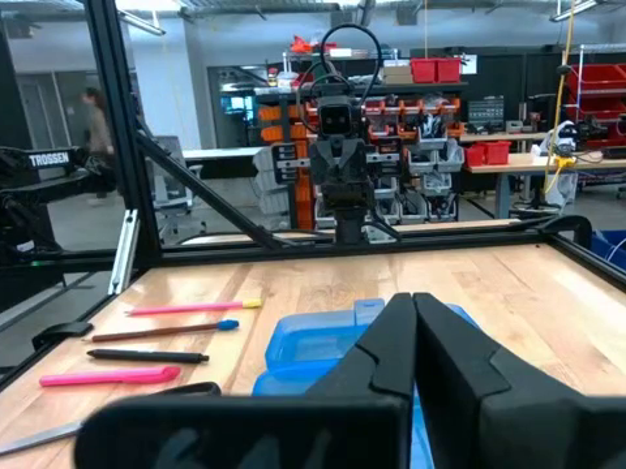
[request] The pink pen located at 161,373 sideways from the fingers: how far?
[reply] Left: 22.2 cm
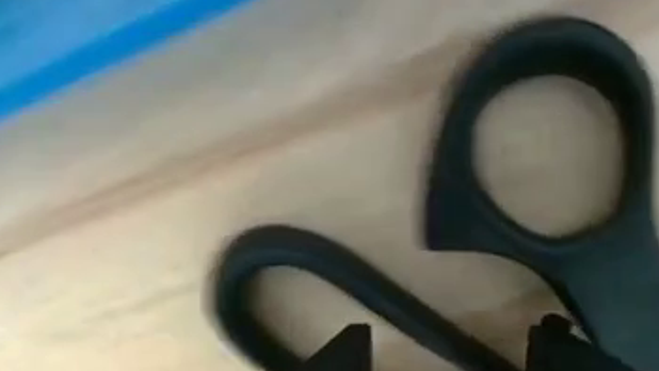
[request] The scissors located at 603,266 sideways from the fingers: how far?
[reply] Right: 2.7 cm
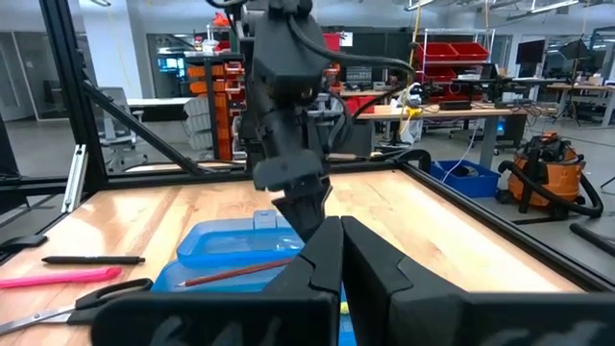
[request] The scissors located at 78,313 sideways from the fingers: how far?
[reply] Left: 25.8 cm
